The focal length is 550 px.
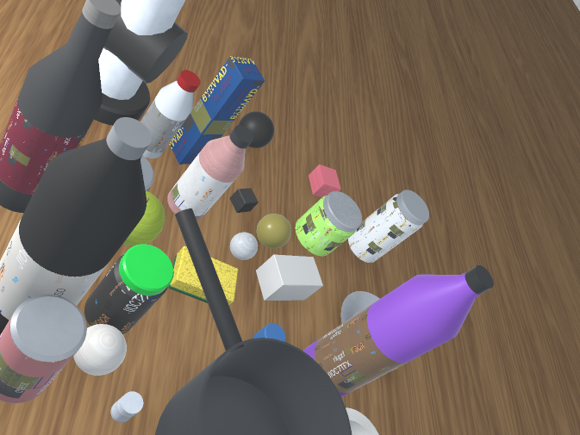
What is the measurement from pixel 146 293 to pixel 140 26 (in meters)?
0.369

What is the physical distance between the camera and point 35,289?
1.697 feet

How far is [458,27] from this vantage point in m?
2.296

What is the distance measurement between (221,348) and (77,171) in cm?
37.9

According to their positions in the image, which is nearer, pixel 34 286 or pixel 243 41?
pixel 34 286

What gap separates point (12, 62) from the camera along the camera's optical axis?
2.634 ft

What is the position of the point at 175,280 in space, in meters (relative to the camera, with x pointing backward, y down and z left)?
(-0.730, 0.084, 0.152)

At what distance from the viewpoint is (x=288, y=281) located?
0.807 m

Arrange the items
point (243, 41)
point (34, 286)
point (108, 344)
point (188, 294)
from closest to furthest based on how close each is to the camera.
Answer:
point (34, 286) → point (108, 344) → point (188, 294) → point (243, 41)

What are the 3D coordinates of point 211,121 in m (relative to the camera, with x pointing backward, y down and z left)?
(-0.816, -0.143, 0.116)

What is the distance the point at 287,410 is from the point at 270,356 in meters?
0.096

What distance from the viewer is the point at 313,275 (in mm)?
846

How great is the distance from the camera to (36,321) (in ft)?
1.626

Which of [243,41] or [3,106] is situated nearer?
[3,106]

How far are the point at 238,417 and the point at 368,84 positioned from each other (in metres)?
1.022

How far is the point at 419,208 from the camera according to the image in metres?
0.952

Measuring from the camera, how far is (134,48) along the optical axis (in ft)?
2.461

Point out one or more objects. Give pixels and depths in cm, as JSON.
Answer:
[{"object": "cylinder", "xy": [127, 407], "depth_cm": 59.1}, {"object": "pot", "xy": [251, 405], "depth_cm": 71.3}, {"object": "ball", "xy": [244, 245], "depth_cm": 81.7}]
